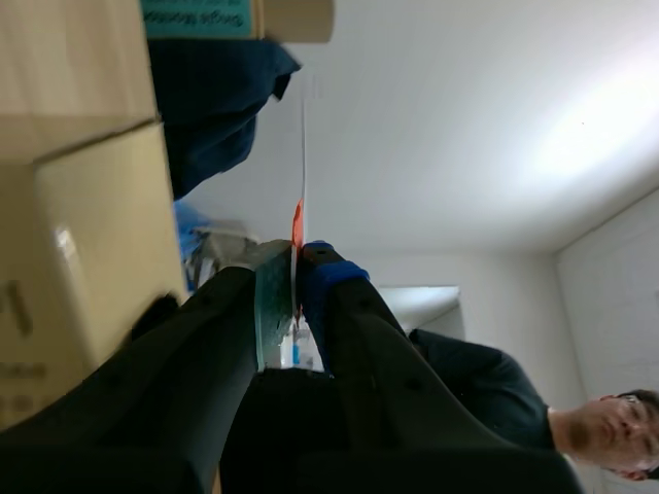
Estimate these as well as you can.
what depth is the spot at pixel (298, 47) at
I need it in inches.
43.9 in
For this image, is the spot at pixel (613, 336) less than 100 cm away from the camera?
nope
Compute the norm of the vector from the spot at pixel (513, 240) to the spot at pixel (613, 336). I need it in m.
0.722 m
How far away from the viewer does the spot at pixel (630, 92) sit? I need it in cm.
123.4 cm
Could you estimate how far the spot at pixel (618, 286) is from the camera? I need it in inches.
81.2 in
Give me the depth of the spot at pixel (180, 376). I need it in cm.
6.9 cm
